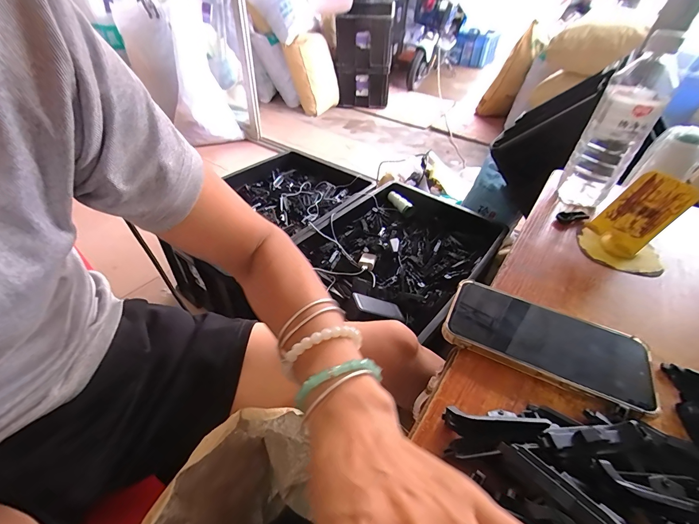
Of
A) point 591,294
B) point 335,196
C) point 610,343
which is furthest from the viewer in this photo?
point 335,196

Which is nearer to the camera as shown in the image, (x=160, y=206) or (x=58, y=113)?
(x=58, y=113)

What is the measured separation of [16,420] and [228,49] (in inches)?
96.09

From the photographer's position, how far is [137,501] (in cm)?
38.6

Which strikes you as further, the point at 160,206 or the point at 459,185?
the point at 459,185

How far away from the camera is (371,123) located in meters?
2.374

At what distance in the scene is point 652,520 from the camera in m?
0.181

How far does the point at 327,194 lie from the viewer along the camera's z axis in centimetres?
112.2

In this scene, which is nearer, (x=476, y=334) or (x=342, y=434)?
(x=342, y=434)

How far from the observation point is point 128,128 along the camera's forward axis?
199 mm

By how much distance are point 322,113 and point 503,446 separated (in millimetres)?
2724

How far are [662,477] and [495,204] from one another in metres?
0.954

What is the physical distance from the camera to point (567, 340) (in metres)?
0.299

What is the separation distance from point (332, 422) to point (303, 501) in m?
0.206

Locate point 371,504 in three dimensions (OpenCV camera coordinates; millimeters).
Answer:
(9, 98, 133)

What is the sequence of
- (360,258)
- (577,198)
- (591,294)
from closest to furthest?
(591,294) → (577,198) → (360,258)

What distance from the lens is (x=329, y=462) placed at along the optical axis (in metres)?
0.162

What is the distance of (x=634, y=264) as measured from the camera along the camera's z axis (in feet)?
1.335

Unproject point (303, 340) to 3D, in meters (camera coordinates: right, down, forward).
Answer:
(-0.031, 0.054, 0.227)

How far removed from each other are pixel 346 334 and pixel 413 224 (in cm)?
84.6

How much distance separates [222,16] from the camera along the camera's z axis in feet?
6.833

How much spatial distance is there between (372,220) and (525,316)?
741mm

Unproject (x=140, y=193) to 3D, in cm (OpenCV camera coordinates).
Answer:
(-13.9, -4.6, 21.9)
